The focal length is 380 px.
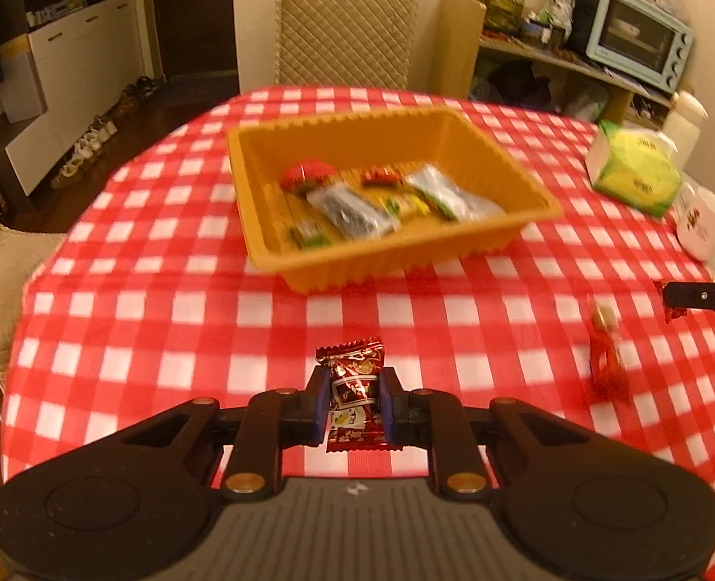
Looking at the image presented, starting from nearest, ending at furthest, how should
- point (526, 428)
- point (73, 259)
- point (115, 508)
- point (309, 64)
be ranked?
point (115, 508) < point (526, 428) < point (73, 259) < point (309, 64)

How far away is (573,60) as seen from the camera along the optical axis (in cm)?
86.0

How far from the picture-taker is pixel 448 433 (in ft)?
0.26

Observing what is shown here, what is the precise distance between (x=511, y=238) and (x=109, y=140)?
2.50m

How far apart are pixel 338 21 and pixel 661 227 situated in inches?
39.67

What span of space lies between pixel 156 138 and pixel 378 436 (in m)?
2.36

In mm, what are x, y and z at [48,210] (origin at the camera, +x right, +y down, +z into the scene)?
(-1622, -408, 1456)

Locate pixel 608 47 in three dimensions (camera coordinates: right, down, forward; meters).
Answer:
(0.812, -0.779, 0.822)

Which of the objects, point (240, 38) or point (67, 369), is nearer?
point (67, 369)

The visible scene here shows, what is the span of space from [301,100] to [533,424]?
1.908ft

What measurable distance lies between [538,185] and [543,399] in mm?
197

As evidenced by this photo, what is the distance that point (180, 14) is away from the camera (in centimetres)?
211.5

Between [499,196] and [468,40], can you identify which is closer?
[499,196]

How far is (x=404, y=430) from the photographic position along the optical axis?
9.7cm

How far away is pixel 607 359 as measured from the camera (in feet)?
0.81

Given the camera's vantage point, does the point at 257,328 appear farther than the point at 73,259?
No

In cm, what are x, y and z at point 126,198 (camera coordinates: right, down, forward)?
(-27.0, -10.7, 37.3)

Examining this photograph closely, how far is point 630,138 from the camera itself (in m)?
0.40

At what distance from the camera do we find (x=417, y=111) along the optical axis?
40.3 centimetres

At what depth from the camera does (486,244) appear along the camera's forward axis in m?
0.33

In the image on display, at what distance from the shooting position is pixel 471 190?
396mm

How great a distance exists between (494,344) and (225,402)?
205 mm

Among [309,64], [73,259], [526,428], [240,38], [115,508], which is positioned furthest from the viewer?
[240,38]
